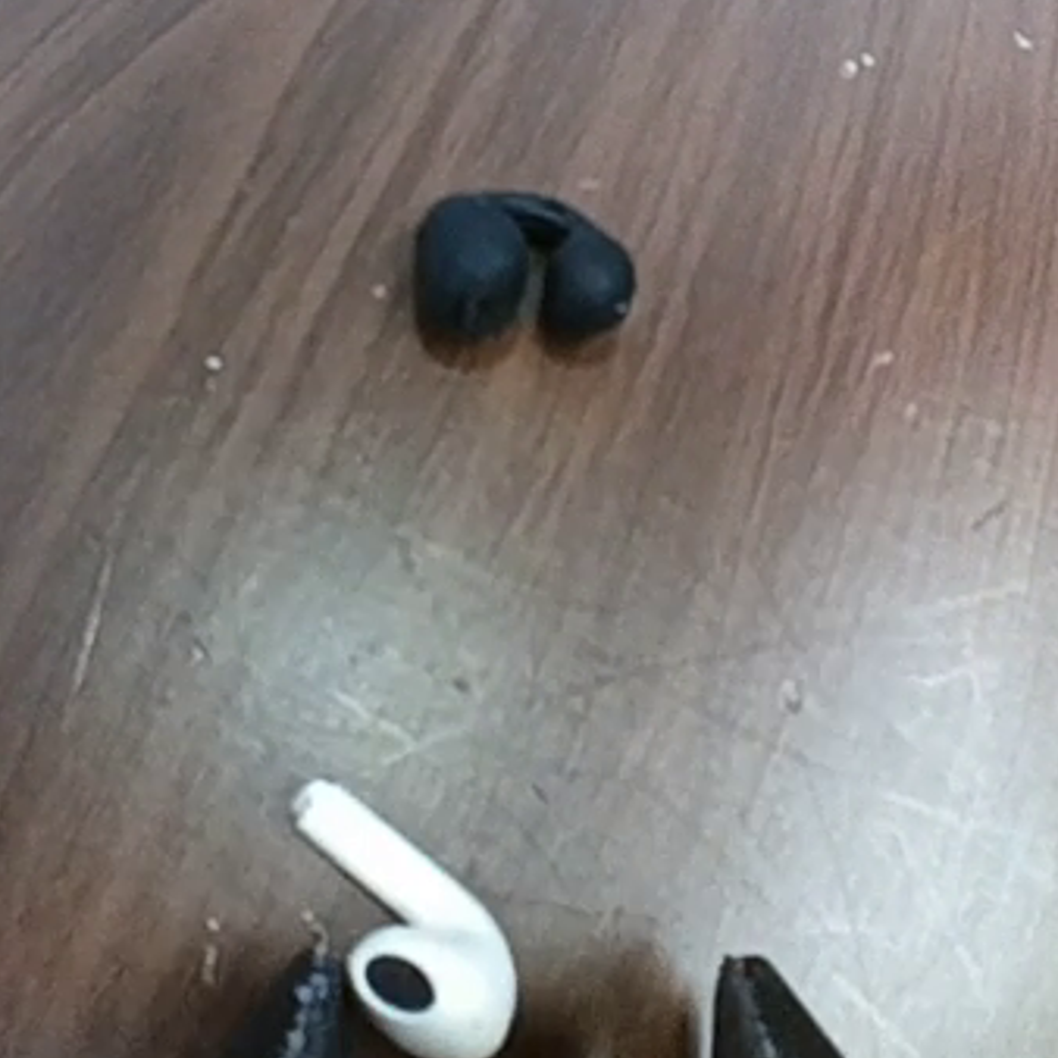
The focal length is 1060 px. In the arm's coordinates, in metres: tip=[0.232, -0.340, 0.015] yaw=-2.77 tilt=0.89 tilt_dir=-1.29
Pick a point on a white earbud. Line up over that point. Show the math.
White earbud: at (436, 975)
Spot straight below the gripper: (527, 1004)
Offset right in the image ~ -0.010 m
Offset up in the image ~ 0.003 m
Image right, in the arm's axes = (cos(yaw), sin(yaw)) = (cos(-2.77), sin(-2.77)) = (-0.932, -0.363)
Image up, in the arm's axes = (-sin(yaw), cos(yaw)) = (0.363, -0.932)
Move = offset right * image right + offset up * image up = -0.010 * (-0.932, -0.363) + 0.003 * (0.363, -0.932) = (0.010, 0.001) m
Target = tip + move = (0.232, -0.340) + (0.010, 0.001) = (0.242, -0.339) m
Distance to move = sqrt(0.010**2 + 0.001**2) = 0.010 m
Lined up already (within 0.02 m)? 0.010 < 0.02, so yes
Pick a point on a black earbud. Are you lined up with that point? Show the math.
Black earbud: at (471, 255)
Spot straight below the gripper: (527, 1004)
Offset right in the image ~ -0.010 m
Offset up in the image ~ 0.080 m
Image right, in the arm's axes = (cos(yaw), sin(yaw)) = (cos(-2.77), sin(-2.77)) = (-0.932, -0.363)
Image up, in the arm's axes = (-sin(yaw), cos(yaw)) = (0.363, -0.932)
Move = offset right * image right + offset up * image up = -0.010 * (-0.932, -0.363) + 0.080 * (0.363, -0.932) = (0.038, -0.071) m
Target = tip + move = (0.232, -0.340) + (0.038, -0.071) = (0.270, -0.411) m
Distance to move = sqrt(0.038**2 + (-0.071)**2) = 0.081 m
Lined up (within 0.02 m)? 0.081 >= 0.02, so no
